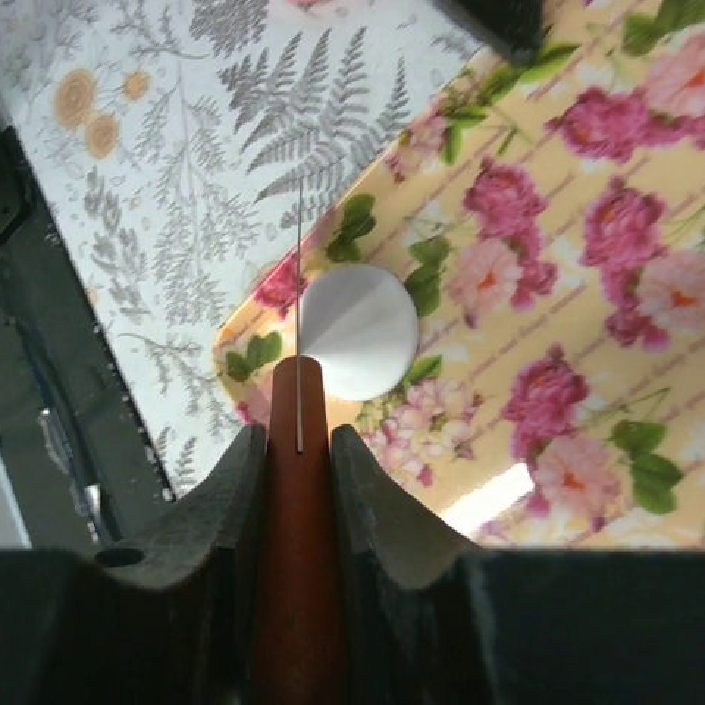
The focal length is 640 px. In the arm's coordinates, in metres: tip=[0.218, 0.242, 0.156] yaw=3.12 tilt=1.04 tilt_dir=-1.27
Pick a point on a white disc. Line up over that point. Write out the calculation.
White disc: pixel (359, 316)
Where the gripper would land: (299, 437)
Gap right in the picture ≈ -0.042 m (measured parallel to the ground, though from here the point appears right of the landing spot)
Gap up in the picture ≈ 0.049 m
Picture right, in the arm's axes = (cos(yaw), sin(yaw)) = (cos(3.12), sin(3.12)) = (-1.000, 0.022)
Picture up, in the arm's axes = (-sin(yaw), cos(yaw)) = (-0.022, -1.000)
Move = gap right * picture right + gap up * picture up = -0.042 * (-1.000, 0.022) + 0.049 * (-0.022, -1.000) = (0.041, -0.050) m
Target = tip + move = (0.218, 0.242) + (0.041, -0.050) = (0.259, 0.192) m
Distance to move = sqrt(0.041^2 + (-0.050)^2) = 0.065 m
Lined up before the move (within 0.02 m)? 0.065 >= 0.02, so no
